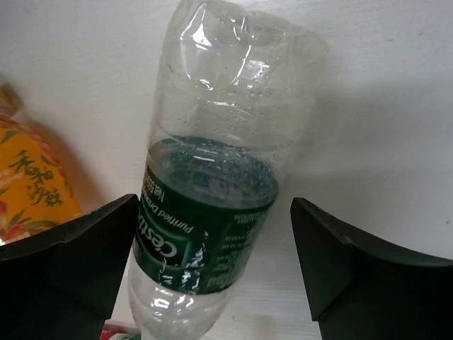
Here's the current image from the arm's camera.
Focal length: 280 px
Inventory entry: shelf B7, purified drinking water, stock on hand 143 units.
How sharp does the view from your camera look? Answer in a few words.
Slightly soft and blurry
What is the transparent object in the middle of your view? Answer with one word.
Bottle
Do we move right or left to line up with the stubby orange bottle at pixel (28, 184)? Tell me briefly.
It's left for the stubby orange bottle at pixel (28, 184).
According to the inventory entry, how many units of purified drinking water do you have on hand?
The entry lists 143 units on hand.
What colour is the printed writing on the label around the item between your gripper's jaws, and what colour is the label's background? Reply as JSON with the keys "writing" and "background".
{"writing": "white", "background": "green"}
